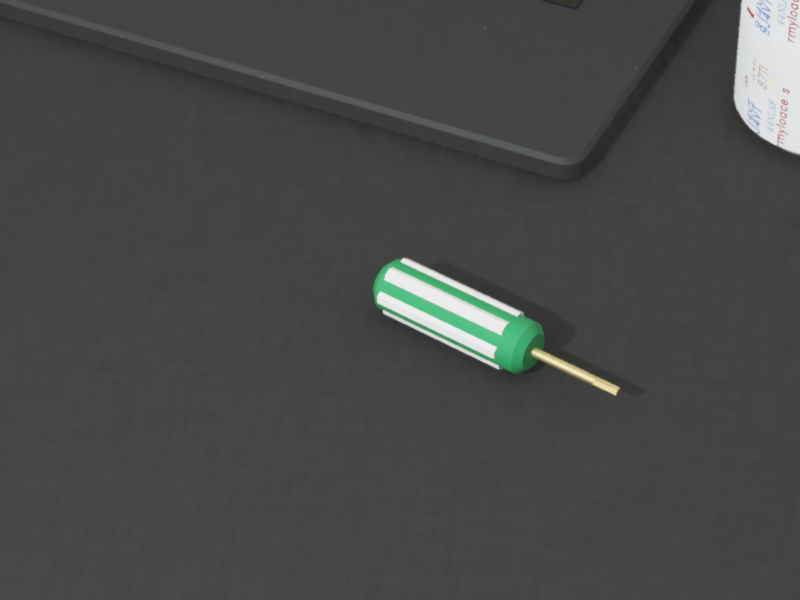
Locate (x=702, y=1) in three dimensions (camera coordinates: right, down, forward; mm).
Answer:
(135, -134, 1018)

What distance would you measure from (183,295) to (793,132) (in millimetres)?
257

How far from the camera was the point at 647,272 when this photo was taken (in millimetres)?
891

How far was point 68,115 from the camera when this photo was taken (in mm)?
976

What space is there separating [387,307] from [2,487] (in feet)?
0.524

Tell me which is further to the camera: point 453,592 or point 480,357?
point 480,357

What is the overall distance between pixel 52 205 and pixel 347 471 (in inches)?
7.73

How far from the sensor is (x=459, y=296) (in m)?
0.852

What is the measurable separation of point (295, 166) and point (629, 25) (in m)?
0.164

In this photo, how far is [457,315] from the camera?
0.848m

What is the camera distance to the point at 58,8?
3.328ft

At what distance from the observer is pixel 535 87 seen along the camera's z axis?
3.152 ft

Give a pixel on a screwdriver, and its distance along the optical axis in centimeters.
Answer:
(467, 320), 84.6 centimeters

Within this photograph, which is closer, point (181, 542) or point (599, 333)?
point (181, 542)

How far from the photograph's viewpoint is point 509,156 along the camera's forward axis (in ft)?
3.071

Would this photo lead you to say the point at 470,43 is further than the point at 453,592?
Yes

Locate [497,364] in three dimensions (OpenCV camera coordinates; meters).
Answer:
(0.036, 0.024, 0.847)

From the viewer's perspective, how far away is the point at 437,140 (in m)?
0.949
